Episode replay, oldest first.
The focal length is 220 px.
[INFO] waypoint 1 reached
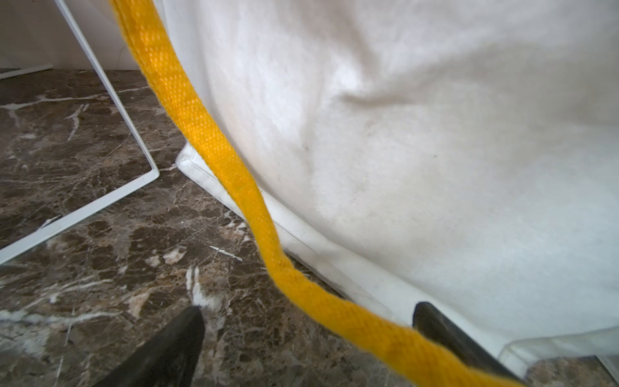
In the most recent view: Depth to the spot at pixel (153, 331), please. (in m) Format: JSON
{"result_m": 0.142}
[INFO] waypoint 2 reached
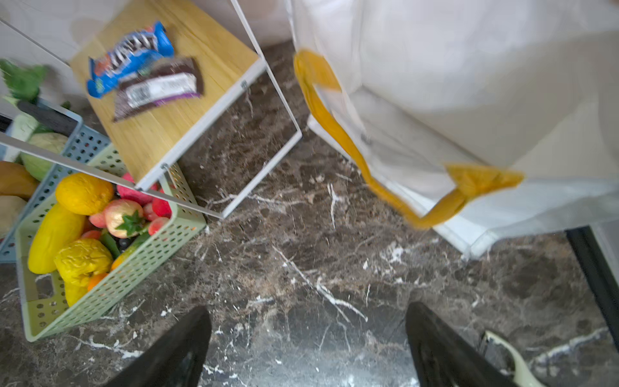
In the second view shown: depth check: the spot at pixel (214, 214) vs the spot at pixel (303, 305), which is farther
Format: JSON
{"result": "spot at pixel (214, 214)"}
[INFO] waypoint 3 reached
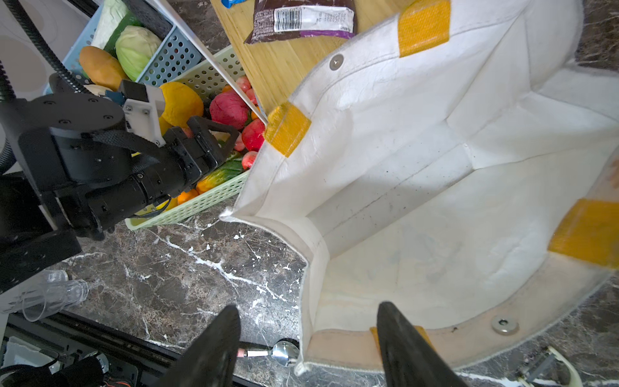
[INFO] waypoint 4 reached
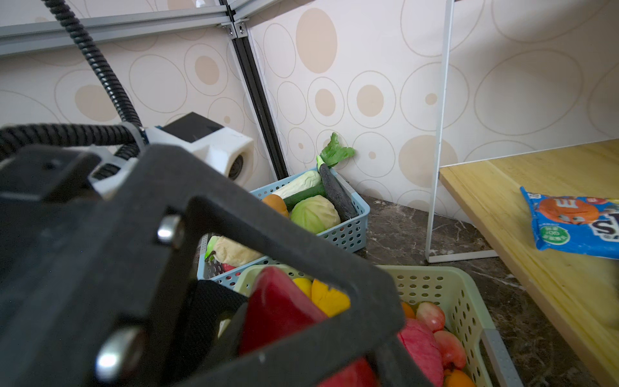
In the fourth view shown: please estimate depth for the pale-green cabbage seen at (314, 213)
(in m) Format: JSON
{"result_m": 0.356}
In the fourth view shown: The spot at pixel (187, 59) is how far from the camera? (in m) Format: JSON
{"result_m": 0.483}
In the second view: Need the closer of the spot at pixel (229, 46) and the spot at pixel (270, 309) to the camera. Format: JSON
{"result": "spot at pixel (229, 46)"}
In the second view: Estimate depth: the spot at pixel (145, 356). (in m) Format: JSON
{"result_m": 0.065}
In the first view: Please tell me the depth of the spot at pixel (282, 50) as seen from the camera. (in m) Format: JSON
{"result_m": 0.097}
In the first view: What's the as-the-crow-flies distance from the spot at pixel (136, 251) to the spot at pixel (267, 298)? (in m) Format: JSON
{"result_m": 0.111}
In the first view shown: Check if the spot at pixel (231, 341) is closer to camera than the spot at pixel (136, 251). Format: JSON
{"result": true}
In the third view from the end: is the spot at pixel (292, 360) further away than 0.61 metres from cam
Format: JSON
{"result": false}
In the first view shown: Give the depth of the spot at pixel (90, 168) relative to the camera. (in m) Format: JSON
{"result_m": 0.216}
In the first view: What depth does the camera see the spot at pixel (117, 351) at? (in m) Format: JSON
{"result_m": 0.134}
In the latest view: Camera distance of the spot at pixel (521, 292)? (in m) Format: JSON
{"result_m": 0.293}
